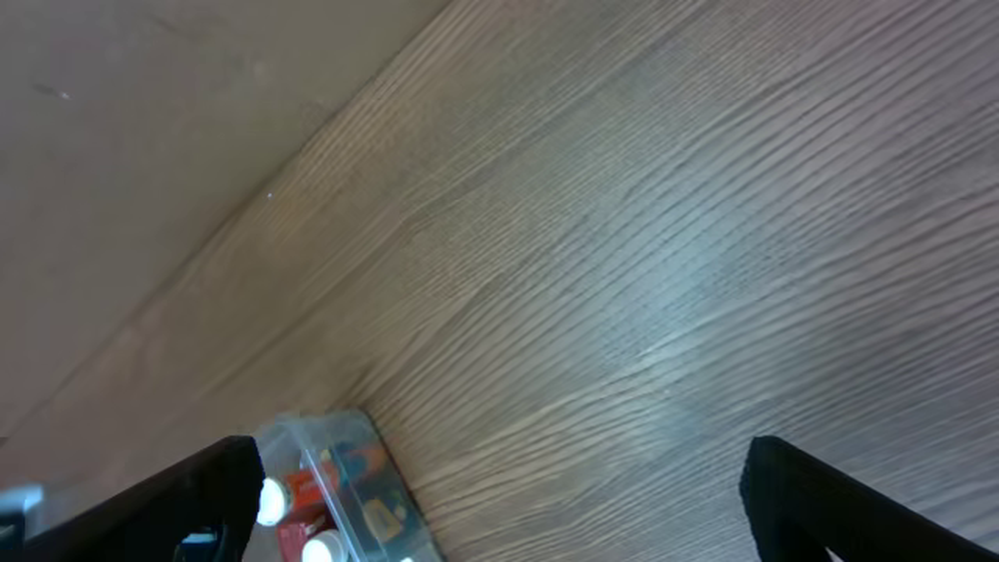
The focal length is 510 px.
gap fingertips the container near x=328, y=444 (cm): 42.0
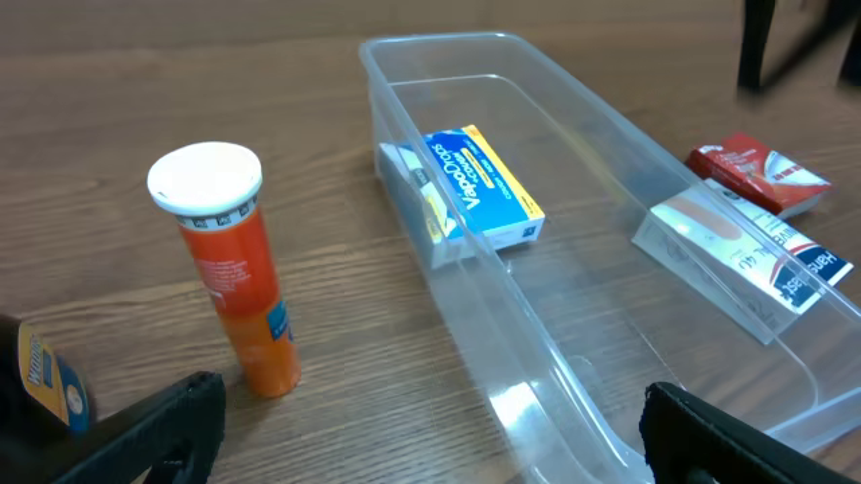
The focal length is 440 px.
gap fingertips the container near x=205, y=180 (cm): 9.7
